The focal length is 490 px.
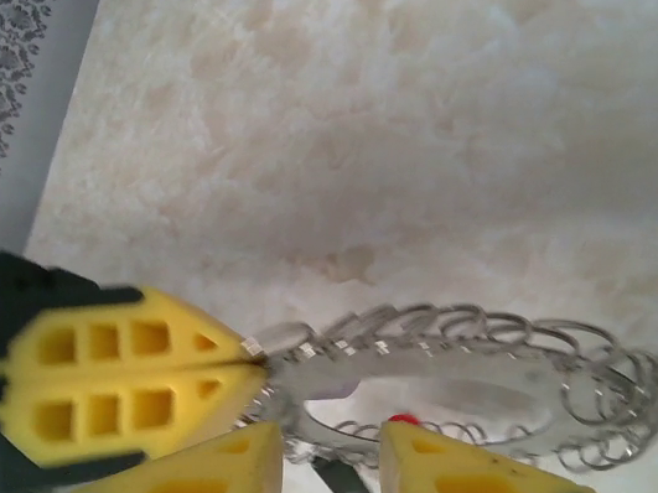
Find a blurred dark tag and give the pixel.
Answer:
[341, 479]

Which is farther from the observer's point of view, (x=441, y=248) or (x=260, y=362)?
(x=441, y=248)

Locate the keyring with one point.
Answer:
[477,346]

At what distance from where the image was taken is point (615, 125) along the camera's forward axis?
0.840ft

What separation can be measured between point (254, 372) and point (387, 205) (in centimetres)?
21.1

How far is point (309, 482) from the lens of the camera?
30.7cm

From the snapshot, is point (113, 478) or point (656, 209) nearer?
point (113, 478)

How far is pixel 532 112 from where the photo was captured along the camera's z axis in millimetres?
285

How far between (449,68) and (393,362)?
250mm

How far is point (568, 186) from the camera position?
0.262m

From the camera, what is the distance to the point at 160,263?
45.7 centimetres

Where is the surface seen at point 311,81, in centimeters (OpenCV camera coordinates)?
(-1.4, -13.4, 39.8)

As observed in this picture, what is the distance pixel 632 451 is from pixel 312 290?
207 millimetres

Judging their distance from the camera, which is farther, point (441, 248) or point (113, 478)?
point (441, 248)

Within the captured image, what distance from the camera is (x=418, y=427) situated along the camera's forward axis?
0.277 feet

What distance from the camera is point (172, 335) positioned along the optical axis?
133mm

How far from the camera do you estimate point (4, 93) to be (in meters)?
0.663

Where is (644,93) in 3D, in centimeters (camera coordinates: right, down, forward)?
(16.3, -7.9, 25.2)

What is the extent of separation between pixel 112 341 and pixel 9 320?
26mm
